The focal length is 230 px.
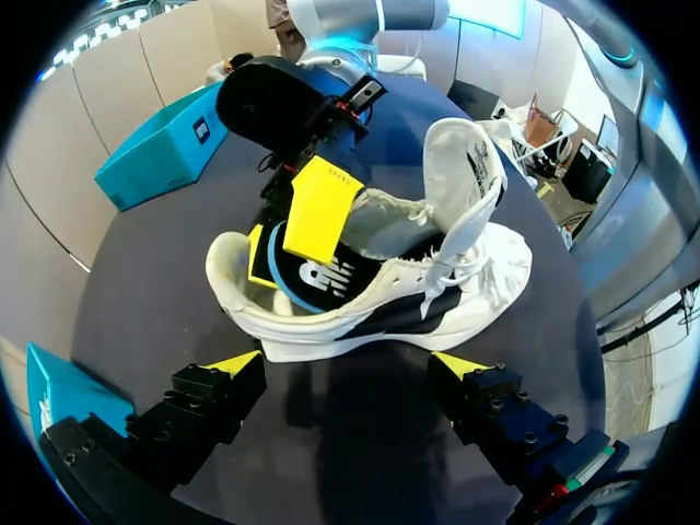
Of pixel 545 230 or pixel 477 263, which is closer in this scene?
pixel 477 263

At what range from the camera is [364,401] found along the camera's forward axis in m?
0.178

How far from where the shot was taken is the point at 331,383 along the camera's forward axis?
188mm

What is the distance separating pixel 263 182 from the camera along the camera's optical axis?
0.338 meters

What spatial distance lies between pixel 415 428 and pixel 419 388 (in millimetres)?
38

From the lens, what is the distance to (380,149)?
1.196 ft

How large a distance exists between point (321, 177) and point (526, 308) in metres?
0.259

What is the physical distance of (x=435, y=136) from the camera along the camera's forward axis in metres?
0.102

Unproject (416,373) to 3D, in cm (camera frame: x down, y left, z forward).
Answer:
(9.5, -6.2, 18.8)

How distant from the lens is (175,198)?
35.1 cm

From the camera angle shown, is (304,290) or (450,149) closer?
(450,149)

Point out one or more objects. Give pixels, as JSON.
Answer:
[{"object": "insole", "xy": [324, 272]}]

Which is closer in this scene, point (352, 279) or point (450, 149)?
point (450, 149)

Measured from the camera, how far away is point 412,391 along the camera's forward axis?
180 millimetres

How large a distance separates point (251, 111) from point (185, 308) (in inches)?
9.21

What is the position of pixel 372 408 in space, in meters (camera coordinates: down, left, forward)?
(0.122, -0.021, 0.175)

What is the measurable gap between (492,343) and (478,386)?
16.7 centimetres

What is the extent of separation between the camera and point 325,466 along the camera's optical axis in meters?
0.147
